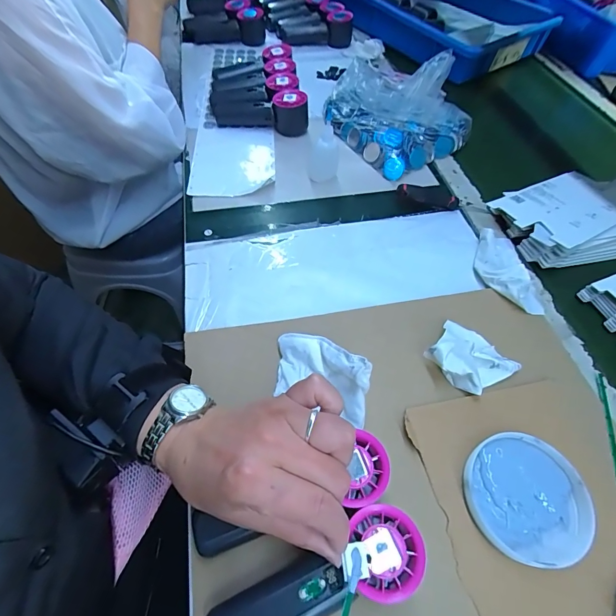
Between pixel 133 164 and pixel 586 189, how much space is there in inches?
27.71

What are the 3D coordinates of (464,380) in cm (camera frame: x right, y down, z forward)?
(15.9, 7.3, 37.5)

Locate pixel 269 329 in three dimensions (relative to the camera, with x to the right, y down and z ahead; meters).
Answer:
(-0.042, 0.024, 0.410)

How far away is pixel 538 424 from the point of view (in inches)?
14.26

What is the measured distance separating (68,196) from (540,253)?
747 mm

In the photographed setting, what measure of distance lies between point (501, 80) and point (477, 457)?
0.857 metres

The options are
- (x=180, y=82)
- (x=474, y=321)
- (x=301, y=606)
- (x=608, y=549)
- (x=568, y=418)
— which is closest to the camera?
(x=301, y=606)

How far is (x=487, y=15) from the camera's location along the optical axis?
97.4cm

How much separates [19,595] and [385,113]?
686 mm

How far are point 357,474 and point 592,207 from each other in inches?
20.39

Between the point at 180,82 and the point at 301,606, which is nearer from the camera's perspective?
the point at 301,606

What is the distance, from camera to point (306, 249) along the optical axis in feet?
1.611

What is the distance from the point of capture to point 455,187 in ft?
1.914

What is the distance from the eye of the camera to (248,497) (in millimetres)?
206

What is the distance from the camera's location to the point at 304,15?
874 mm

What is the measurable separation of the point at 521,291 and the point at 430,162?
288mm

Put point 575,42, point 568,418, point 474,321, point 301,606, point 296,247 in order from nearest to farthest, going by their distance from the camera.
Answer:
point 301,606 → point 568,418 → point 474,321 → point 296,247 → point 575,42

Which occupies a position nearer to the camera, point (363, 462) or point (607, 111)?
point (363, 462)

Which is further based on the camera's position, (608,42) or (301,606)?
(608,42)

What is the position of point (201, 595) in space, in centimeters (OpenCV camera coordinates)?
(-8.0, 21.6, 27.7)

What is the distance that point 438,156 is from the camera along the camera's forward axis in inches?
24.22

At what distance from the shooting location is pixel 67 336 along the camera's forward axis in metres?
0.294

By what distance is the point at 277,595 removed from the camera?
0.256 meters
